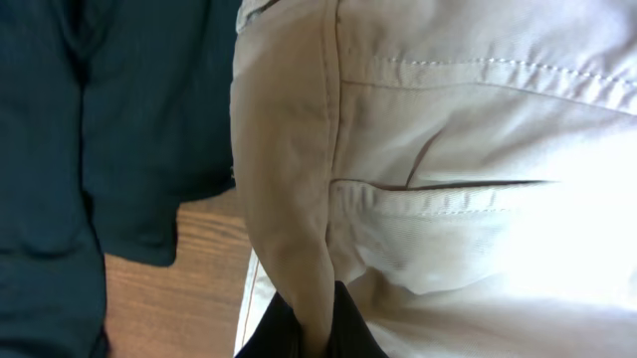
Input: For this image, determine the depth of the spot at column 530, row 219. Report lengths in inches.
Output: 7.1 in
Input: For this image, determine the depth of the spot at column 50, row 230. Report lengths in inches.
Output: 9.1 in
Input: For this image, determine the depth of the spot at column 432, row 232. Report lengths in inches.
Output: 7.0 in
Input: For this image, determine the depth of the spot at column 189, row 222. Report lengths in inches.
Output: 9.2 in
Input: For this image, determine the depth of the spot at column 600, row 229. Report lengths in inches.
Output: 7.2 in
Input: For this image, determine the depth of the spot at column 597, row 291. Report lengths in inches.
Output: 7.6 in
